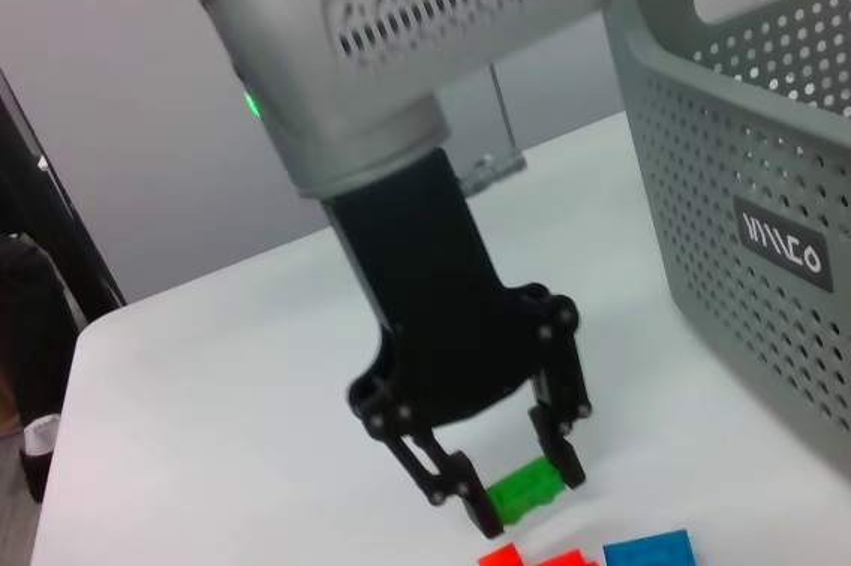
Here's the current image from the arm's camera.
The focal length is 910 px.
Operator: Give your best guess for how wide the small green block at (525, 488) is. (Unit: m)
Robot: 0.016 m
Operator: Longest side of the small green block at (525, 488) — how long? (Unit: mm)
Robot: 27 mm
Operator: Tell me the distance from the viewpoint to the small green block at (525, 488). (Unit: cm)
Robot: 35.6 cm
